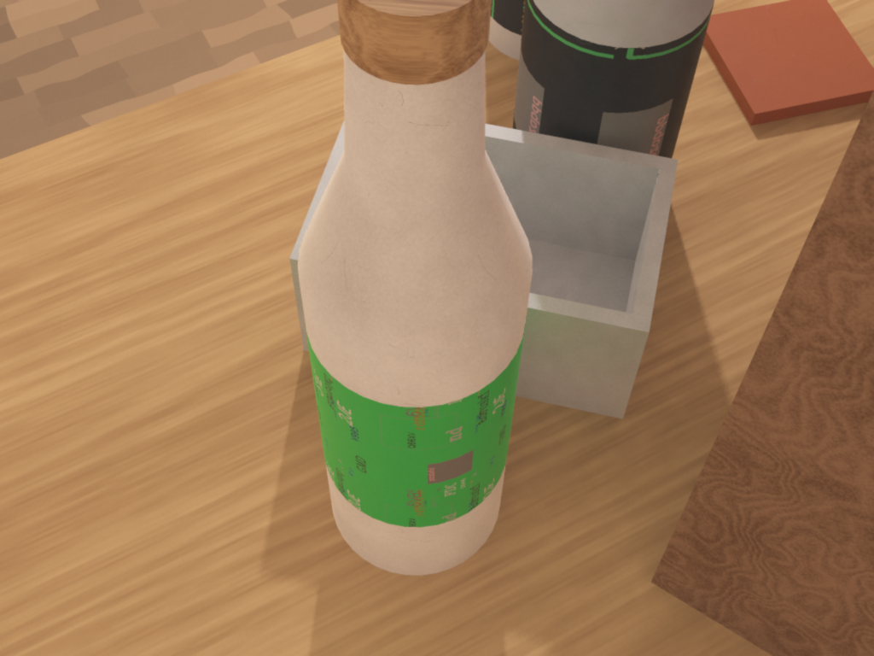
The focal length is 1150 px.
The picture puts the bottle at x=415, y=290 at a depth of 26.5 cm.
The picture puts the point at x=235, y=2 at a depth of 190.7 cm.
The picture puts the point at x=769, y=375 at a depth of 27.4 cm.
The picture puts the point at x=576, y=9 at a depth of 38.3 cm.
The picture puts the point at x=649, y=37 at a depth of 38.5 cm.
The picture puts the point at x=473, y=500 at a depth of 35.6 cm.
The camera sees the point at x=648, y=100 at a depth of 41.1 cm.
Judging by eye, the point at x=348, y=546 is 39.8 cm from the camera.
